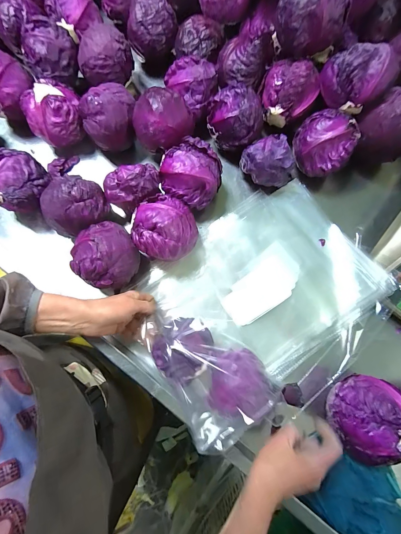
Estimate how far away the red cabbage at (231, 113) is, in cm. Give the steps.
Edges: (234, 84), (234, 151)
Actual span: about 12.2 cm
Apparent span = 151 - 84 = 67 px
Focal length: about 250 px
Distance = focal length * actual span / apparent span = 250 * 12.2 / 67 = 45.5 cm
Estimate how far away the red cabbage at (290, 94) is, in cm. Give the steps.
Edges: (282, 59), (282, 128)
Actual span: about 12.7 cm
Apparent span = 128 - 59 = 69 px
Distance = focal length * actual span / apparent span = 250 * 12.7 / 69 = 46.0 cm
